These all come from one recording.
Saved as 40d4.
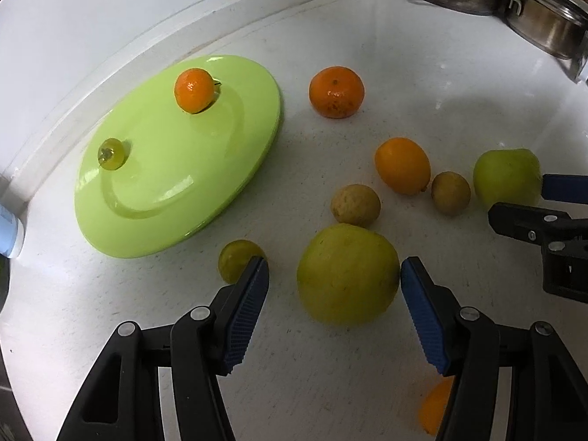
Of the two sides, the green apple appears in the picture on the right.
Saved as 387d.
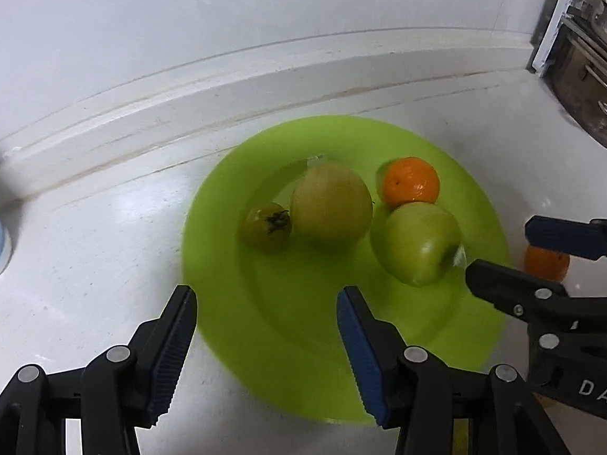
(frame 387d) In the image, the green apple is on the right.
